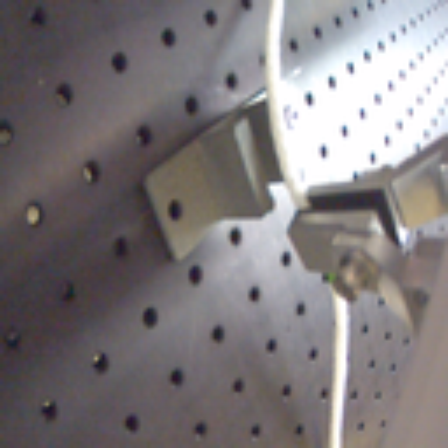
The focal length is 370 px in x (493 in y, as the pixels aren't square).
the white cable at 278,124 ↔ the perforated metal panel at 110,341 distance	8.9 centimeters
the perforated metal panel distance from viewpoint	13.3 centimeters
